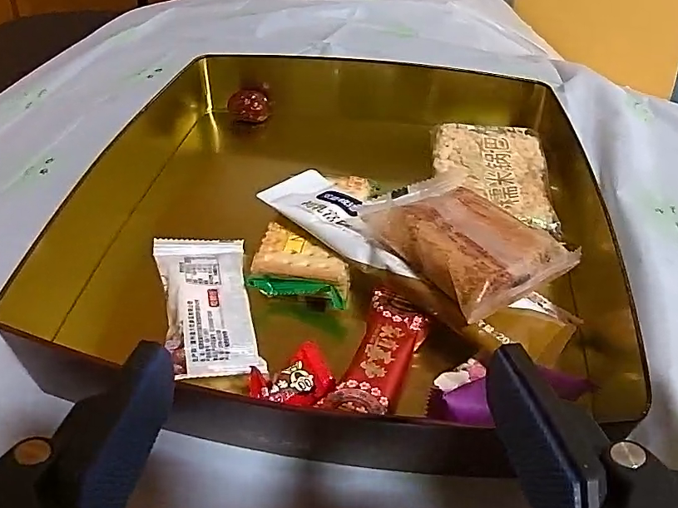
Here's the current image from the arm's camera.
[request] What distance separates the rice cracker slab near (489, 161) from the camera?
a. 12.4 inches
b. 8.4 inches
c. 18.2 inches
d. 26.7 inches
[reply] a. 12.4 inches
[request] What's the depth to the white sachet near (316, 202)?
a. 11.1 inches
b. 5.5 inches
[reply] a. 11.1 inches
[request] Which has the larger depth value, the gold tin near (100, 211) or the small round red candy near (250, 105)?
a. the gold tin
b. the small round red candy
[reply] b. the small round red candy
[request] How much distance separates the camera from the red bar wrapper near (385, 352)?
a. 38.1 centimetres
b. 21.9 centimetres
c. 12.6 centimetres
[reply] b. 21.9 centimetres
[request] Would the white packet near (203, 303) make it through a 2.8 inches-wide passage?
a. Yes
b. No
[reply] a. Yes
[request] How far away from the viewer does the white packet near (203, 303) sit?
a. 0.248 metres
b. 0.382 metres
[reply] a. 0.248 metres
